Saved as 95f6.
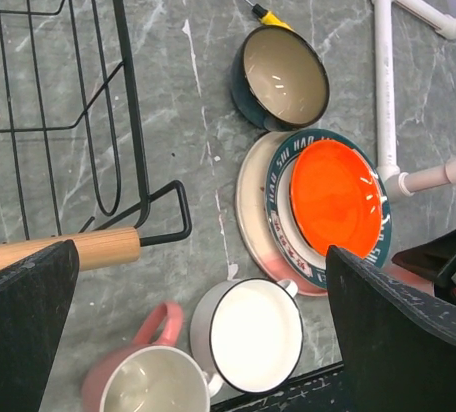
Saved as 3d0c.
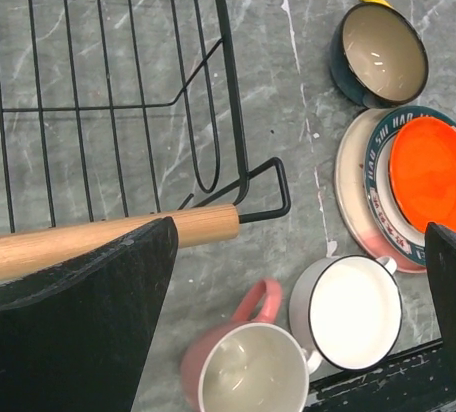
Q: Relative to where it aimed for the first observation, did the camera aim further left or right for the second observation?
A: left
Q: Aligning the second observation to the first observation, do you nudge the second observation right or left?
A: left
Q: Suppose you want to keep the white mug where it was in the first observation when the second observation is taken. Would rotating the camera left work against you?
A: yes
